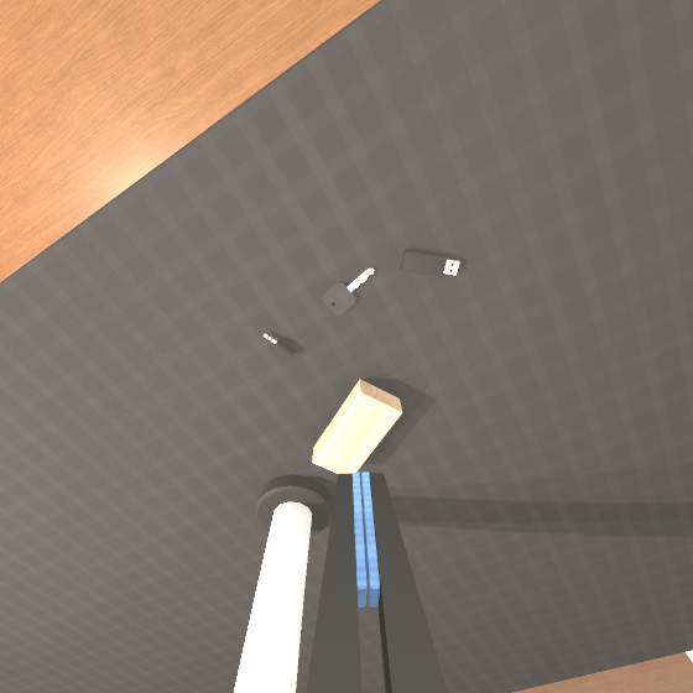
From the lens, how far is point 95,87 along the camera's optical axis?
2.958ft

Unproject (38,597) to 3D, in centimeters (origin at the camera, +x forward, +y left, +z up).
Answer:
(52.1, 46.0, -37.5)

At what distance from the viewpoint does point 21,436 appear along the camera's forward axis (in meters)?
0.391

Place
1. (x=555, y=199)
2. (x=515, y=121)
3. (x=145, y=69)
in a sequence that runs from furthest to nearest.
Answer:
(x=145, y=69), (x=555, y=199), (x=515, y=121)

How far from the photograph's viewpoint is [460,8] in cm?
23.3

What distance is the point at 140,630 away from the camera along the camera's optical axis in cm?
55.7

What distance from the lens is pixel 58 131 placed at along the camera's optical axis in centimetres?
94.5

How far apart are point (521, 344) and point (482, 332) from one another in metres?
0.042

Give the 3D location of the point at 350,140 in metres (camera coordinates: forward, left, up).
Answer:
(0.266, -0.003, 0.157)

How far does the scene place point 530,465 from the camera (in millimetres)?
403

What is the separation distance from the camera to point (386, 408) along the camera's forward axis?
0.340 meters

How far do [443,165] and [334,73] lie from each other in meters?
0.102

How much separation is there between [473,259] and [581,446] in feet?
0.841

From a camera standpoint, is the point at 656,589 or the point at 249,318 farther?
the point at 656,589

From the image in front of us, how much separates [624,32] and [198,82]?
3.237ft

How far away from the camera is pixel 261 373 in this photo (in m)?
0.353

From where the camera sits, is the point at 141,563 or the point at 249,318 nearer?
the point at 249,318
